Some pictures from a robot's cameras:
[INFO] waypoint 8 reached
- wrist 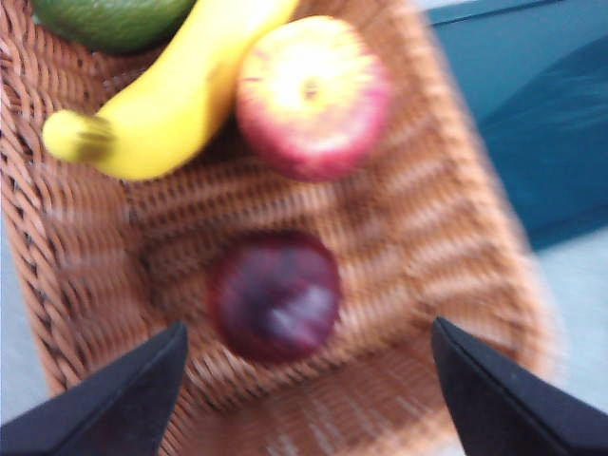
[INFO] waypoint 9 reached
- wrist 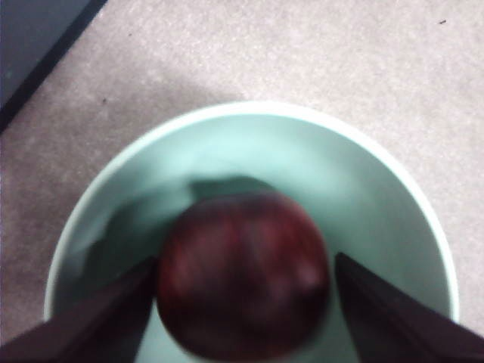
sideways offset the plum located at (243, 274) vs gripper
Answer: Left by 2 mm
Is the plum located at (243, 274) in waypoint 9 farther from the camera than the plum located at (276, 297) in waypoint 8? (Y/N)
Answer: N
